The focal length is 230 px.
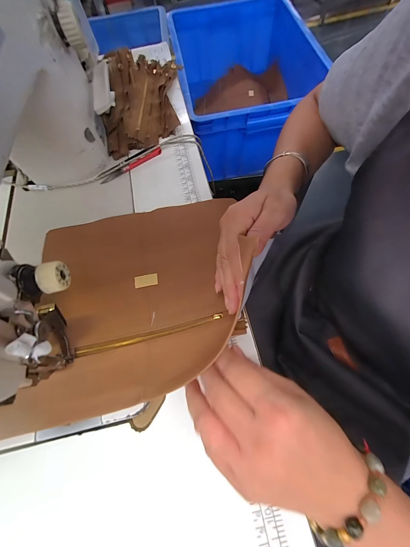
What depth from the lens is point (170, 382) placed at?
8.11 inches

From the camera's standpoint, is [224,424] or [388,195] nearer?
[224,424]

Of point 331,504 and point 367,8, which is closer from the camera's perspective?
point 331,504

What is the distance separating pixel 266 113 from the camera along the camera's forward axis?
1.655ft

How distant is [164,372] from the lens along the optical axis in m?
0.217

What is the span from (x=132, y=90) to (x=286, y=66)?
0.596 m

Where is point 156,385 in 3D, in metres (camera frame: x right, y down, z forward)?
(-0.043, 0.099, 0.211)

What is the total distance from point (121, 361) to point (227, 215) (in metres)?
0.184

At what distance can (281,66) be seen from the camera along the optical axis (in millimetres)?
721

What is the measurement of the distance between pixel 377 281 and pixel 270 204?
0.127 metres

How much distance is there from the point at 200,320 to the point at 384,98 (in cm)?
27.5

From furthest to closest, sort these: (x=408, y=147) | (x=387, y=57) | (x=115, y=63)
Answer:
(x=115, y=63) → (x=387, y=57) → (x=408, y=147)

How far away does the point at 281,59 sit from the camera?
71.4 centimetres

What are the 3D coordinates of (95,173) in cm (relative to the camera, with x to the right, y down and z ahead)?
(-16.8, -15.3, 36.2)

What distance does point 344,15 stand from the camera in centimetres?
163.3

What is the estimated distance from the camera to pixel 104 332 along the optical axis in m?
0.263

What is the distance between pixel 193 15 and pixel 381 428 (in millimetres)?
1070

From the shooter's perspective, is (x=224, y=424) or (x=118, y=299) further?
(x=118, y=299)

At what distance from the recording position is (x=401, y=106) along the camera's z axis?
0.201 meters

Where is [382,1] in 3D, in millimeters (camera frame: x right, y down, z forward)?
(1251, -1917, 1592)

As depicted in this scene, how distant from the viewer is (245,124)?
0.517 metres

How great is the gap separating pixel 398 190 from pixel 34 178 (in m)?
0.445

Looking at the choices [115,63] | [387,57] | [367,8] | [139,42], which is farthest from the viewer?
[367,8]
